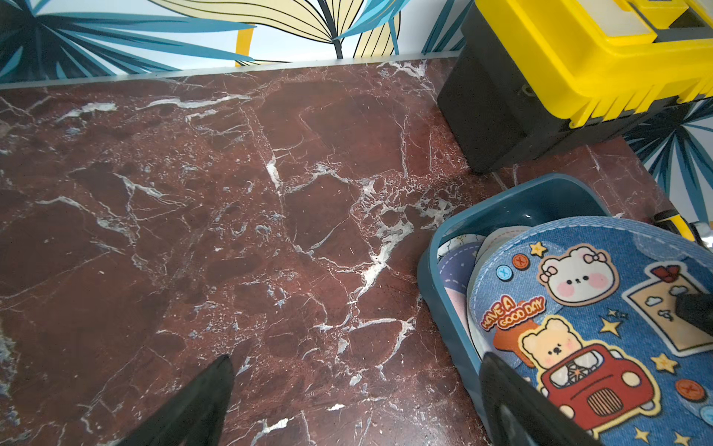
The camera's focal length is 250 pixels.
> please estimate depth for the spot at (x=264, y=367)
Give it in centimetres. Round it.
24
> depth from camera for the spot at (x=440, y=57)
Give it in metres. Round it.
0.45
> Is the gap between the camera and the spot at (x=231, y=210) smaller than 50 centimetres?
Yes
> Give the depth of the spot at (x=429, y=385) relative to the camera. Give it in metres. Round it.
0.26
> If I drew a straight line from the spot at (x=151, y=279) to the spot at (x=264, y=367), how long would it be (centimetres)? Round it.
14
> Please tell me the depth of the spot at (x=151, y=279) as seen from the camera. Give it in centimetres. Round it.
24
